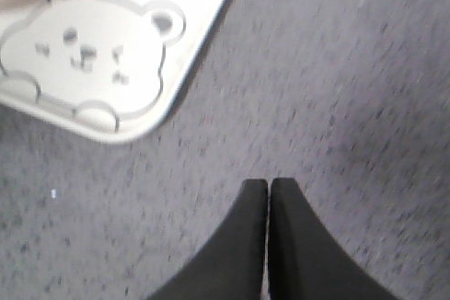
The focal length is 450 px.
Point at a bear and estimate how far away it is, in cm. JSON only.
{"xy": [87, 52], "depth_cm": 31.2}
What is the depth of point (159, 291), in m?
0.07
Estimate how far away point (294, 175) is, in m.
0.29
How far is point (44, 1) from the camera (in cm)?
32.6
